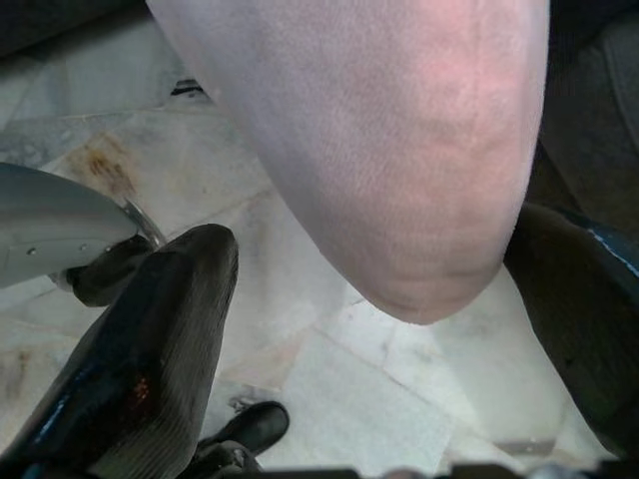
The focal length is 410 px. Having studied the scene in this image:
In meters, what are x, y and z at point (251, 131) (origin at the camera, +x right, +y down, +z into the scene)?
(-0.013, -0.019, 0.076)

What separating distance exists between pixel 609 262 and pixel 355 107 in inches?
1.91

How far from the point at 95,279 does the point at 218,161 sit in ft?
1.473

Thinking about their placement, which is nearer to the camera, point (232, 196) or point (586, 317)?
point (586, 317)

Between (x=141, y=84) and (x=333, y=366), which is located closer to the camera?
(x=333, y=366)

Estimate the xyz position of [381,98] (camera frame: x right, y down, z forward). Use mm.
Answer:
(10, -21, 63)

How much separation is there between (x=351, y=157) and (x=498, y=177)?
2.5 cm

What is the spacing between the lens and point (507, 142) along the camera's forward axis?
0.219ft

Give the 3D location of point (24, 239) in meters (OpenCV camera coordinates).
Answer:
(-0.196, 0.007, 0.265)

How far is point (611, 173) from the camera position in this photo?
1.501 ft

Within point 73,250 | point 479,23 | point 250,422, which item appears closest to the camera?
point 479,23

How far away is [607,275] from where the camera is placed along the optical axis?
0.209ft

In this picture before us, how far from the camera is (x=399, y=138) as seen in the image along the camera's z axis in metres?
0.064

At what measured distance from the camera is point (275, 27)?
0.063 metres

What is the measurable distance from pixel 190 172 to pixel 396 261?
73.6 centimetres

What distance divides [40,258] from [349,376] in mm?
492

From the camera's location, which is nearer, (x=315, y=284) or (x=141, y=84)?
(x=315, y=284)

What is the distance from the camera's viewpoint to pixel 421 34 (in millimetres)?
60

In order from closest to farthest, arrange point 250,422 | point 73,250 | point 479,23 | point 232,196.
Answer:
point 479,23 → point 73,250 → point 250,422 → point 232,196

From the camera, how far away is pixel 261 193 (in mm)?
723

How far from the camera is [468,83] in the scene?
0.062 metres

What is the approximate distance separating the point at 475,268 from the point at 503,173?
2.0 centimetres

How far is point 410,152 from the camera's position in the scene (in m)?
0.065
